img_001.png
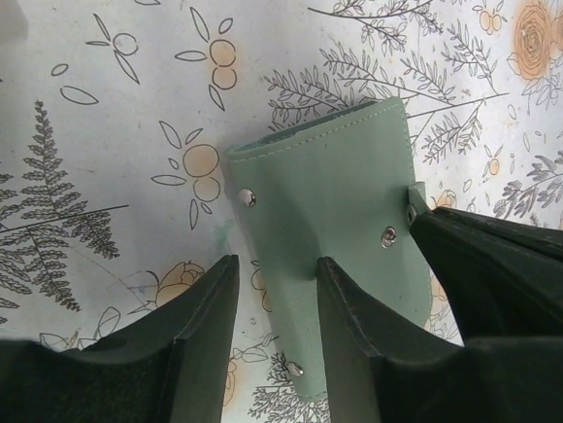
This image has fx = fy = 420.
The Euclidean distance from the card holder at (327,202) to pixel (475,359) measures 5 inches.
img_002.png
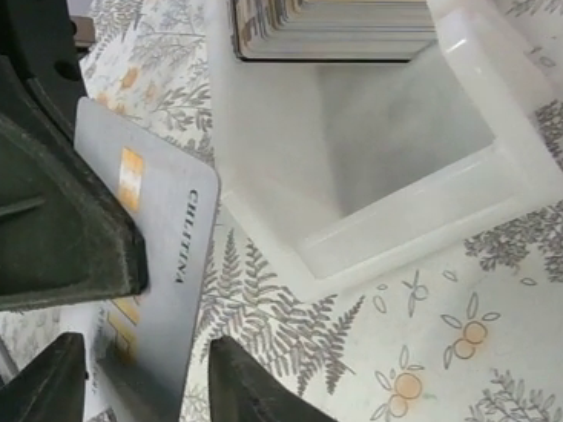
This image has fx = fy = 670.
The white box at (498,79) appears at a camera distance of 10 inches.
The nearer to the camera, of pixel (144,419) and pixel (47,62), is pixel (144,419).
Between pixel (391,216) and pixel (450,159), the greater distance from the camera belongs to pixel (450,159).
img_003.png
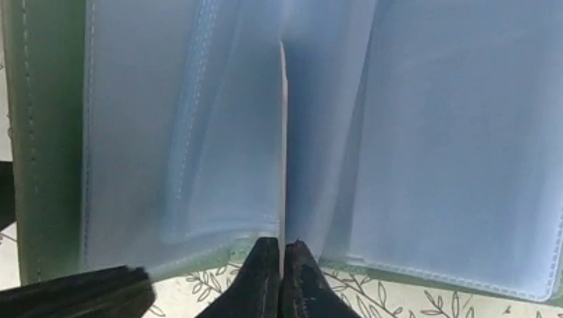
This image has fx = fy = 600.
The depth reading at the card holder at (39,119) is 5 inches.
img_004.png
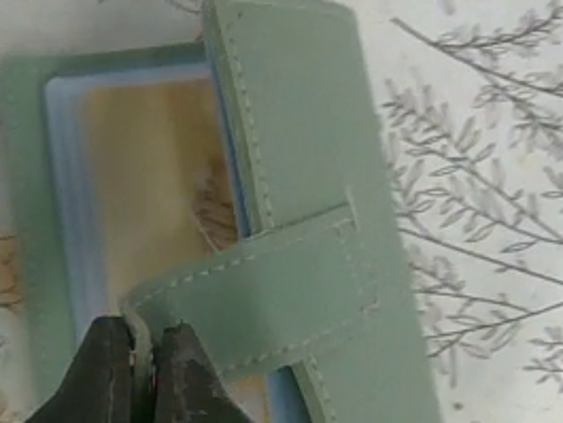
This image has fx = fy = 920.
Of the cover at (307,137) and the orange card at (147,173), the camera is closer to the cover.
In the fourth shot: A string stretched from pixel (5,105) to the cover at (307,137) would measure 3 inches.
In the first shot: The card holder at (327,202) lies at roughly 6 inches from the camera.
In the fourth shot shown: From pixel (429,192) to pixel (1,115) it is 4 inches.
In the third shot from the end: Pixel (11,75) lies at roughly 6 inches from the camera.
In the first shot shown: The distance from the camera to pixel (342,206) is 6 inches.
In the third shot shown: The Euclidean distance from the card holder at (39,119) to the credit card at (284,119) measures 2 inches.
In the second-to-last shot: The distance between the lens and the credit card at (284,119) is 6 inches.
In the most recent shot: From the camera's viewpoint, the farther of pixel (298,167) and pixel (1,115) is pixel (1,115).
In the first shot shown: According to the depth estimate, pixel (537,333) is 4 inches from the camera.
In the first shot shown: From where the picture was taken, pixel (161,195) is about 5 inches away.
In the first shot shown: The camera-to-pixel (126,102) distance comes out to 5 inches.
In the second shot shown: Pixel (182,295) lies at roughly 5 inches from the camera.
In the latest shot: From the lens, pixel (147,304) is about 6 inches away.
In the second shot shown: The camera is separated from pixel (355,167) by 14 inches.
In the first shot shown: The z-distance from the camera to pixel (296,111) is 6 inches.
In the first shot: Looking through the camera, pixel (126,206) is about 5 inches away.
